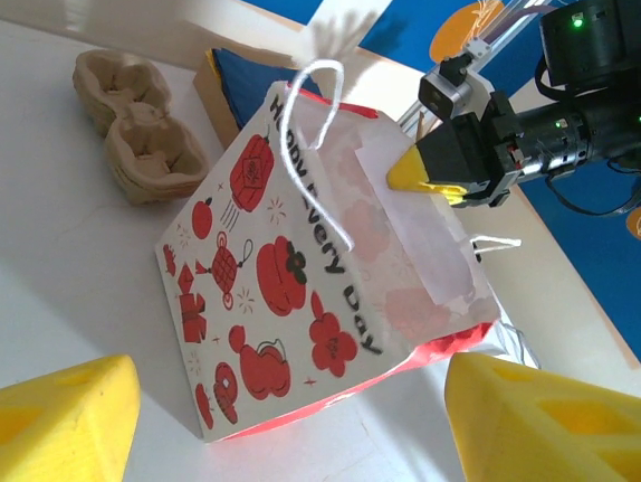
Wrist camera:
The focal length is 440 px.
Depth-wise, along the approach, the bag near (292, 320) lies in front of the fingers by 169 millimeters.
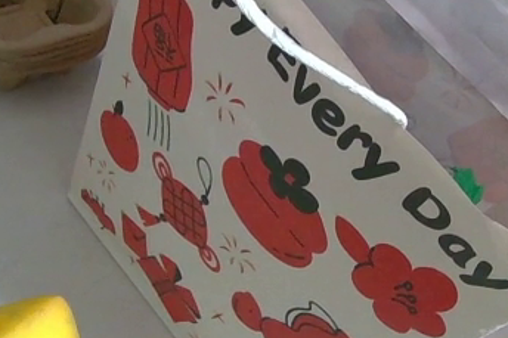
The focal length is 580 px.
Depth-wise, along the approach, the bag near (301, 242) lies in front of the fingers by 116 millimeters.
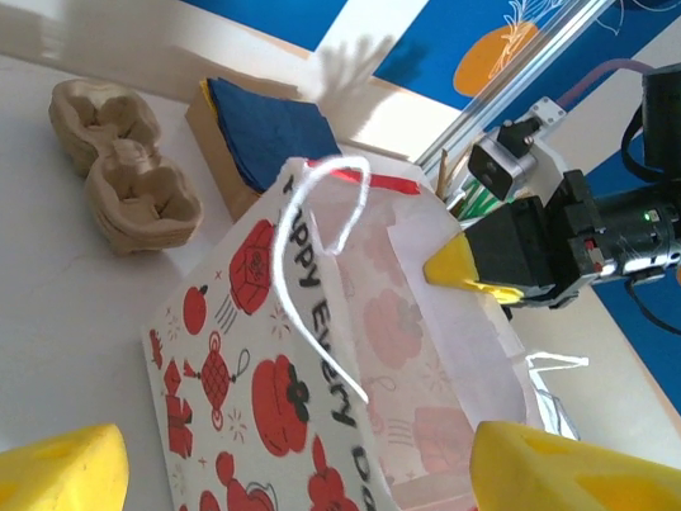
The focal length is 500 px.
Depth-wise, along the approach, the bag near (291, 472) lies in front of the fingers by 116 millimeters.
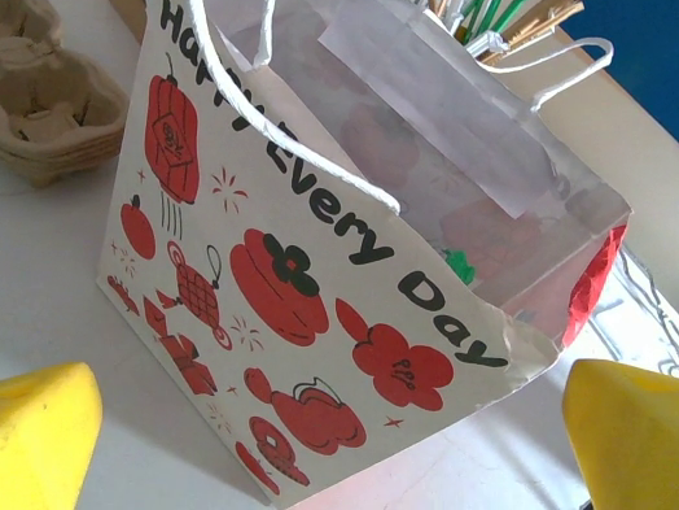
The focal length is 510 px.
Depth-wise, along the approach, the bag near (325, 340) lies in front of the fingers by 97 millimeters.
